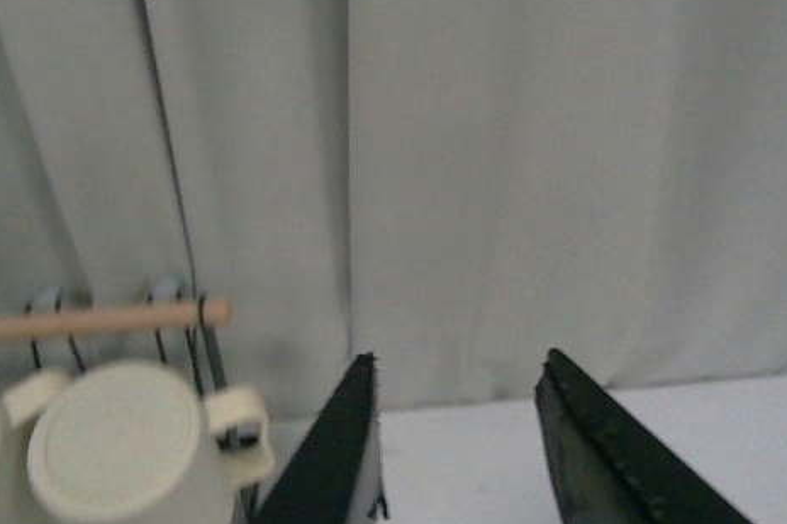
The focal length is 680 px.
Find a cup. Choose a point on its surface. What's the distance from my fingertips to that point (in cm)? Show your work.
Where the fingertips would meet: pixel (426, 365), depth ~ 10.0 cm
Cup: pixel (129, 468), depth ~ 27.0 cm
Forward = object depth - fingertip depth = 27.0 - 10.0 = 17.0 cm
Right of the fingertips ~ -10.6 cm
Down from the fingertips ~ 8.0 cm
Total distance = sqrt(forward**2 + right**2 + down**2) = sqrt(17.0**2 + (-10.6)**2 + 8.0**2) = 21.6 cm
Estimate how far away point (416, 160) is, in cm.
37.1
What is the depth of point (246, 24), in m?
0.323
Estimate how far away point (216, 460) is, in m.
0.306
